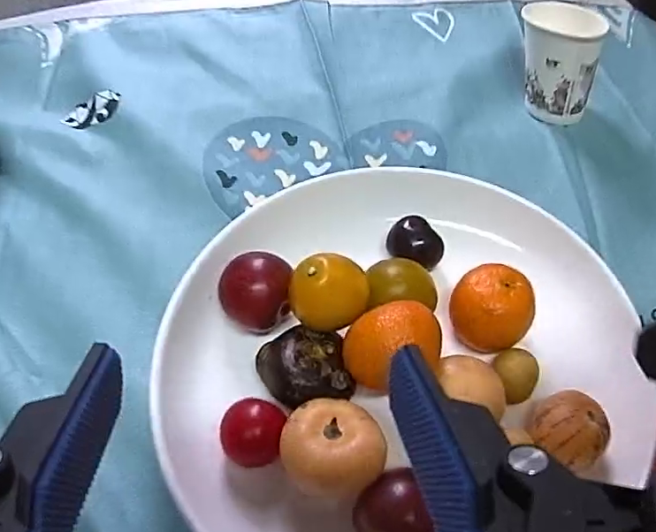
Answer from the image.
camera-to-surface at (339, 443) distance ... 21.2 cm.
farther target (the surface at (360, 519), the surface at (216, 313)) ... The surface at (216, 313).
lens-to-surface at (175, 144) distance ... 35.8 cm.
